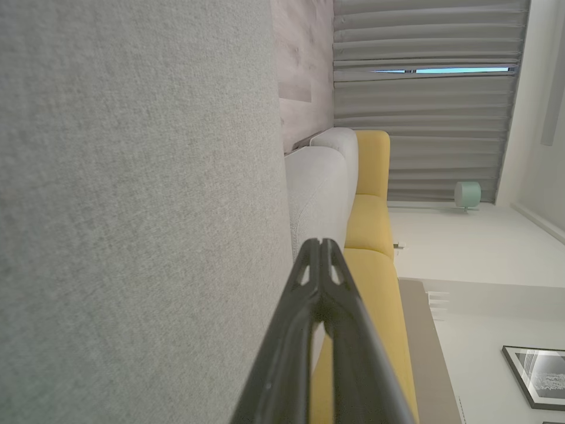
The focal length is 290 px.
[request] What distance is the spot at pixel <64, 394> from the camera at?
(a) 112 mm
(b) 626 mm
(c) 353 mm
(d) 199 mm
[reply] (a) 112 mm
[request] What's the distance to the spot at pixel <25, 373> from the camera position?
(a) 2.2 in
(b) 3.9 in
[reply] (b) 3.9 in
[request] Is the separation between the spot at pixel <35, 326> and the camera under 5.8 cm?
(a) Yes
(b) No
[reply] (b) No
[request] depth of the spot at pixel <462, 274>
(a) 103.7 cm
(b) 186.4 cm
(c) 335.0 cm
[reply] (b) 186.4 cm
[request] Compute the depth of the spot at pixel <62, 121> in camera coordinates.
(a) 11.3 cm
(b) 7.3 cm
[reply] (a) 11.3 cm
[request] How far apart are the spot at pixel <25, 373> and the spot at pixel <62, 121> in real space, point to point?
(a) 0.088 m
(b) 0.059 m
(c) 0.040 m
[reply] (a) 0.088 m
